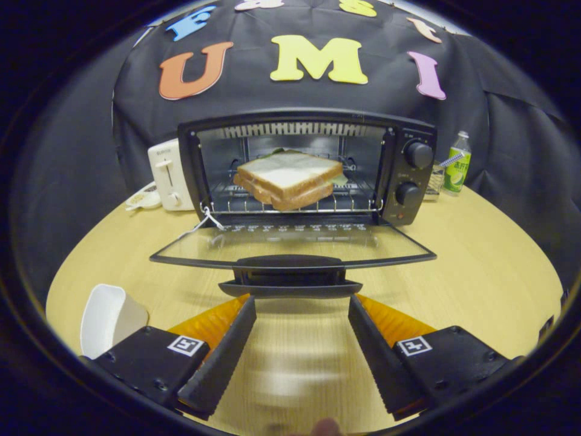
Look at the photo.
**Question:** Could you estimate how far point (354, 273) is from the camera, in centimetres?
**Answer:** 21.3 cm

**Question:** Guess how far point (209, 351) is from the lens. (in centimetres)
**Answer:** 6.8 cm

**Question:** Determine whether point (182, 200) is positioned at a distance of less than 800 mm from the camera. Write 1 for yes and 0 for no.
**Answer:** 1

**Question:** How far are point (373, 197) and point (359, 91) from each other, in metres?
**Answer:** 0.554 m

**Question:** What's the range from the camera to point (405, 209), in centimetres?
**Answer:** 25.1 cm

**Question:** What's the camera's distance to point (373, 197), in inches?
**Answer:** 10.3 in

